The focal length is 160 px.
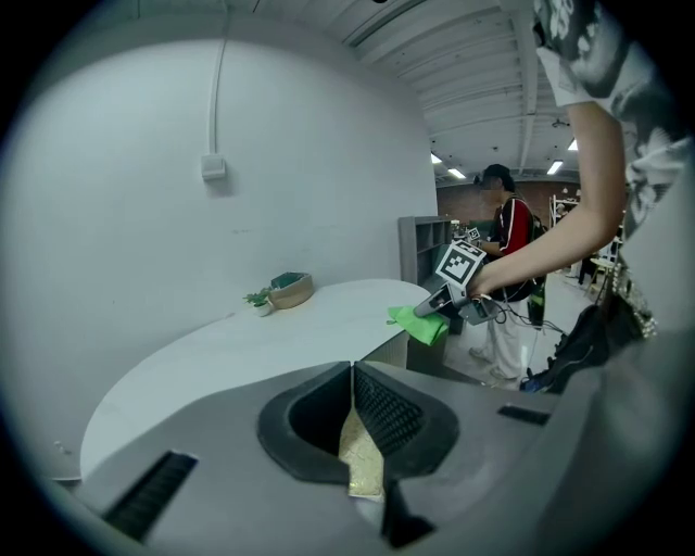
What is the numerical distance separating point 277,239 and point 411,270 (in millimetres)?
1015

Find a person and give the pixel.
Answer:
[509,249]

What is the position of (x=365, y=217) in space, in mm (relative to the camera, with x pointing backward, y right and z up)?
(-1004, 102, 383)

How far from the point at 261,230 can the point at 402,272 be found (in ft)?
3.59

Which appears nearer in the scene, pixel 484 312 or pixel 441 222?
pixel 484 312

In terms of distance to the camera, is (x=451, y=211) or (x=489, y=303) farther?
(x=451, y=211)

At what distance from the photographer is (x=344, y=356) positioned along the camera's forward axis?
13.53 inches

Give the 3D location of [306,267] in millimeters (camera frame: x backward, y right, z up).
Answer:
(-798, -212, 50)

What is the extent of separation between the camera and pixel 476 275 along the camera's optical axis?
269mm

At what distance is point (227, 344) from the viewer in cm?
41.1

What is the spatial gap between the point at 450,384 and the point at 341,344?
0.34 meters

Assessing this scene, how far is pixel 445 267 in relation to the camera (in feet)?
0.96

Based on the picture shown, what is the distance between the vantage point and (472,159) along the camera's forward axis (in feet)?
10.39

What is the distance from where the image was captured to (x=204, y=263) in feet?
1.66

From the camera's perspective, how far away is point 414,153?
4.276 feet

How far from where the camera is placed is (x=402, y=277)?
136.3 cm

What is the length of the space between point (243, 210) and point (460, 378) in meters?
1.56

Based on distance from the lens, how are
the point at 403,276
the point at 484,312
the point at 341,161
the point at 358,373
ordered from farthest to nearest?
1. the point at 403,276
2. the point at 341,161
3. the point at 484,312
4. the point at 358,373
